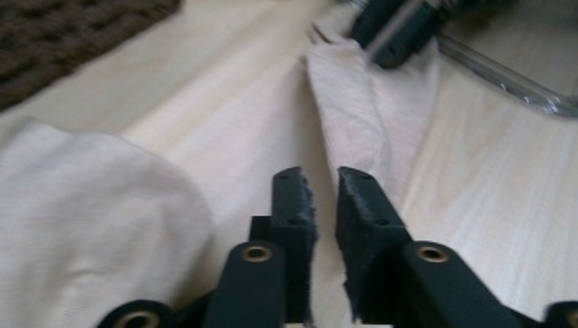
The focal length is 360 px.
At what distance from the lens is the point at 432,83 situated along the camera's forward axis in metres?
0.21

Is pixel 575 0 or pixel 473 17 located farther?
pixel 575 0

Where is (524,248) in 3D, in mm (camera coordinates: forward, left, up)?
(163, -109, -39)

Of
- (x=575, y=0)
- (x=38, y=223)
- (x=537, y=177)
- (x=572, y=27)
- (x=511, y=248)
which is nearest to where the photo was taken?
(x=38, y=223)

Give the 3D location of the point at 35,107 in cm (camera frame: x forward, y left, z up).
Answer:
(17.4, 12.4, 2.7)

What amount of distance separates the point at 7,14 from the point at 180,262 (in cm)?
12.7

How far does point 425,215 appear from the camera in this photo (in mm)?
167

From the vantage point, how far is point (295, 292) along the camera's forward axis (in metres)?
0.08

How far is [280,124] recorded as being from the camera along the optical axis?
188 mm

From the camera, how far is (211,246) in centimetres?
14.7

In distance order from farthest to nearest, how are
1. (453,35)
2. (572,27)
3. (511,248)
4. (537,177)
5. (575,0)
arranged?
(575,0) > (572,27) > (453,35) > (537,177) > (511,248)

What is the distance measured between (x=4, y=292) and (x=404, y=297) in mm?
117

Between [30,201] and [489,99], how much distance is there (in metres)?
0.24

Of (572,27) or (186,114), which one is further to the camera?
(572,27)

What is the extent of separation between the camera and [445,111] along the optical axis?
0.21 meters

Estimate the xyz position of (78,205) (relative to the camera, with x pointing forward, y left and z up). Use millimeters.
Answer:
(127, 75, -15)

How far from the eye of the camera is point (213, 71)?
0.667ft

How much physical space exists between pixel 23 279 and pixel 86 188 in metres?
0.04

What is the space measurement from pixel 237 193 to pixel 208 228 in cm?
2.2

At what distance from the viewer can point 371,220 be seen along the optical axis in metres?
0.08

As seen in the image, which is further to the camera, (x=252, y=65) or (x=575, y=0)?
(x=575, y=0)

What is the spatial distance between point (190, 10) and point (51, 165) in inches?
5.65

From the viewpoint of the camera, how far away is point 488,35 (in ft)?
0.84
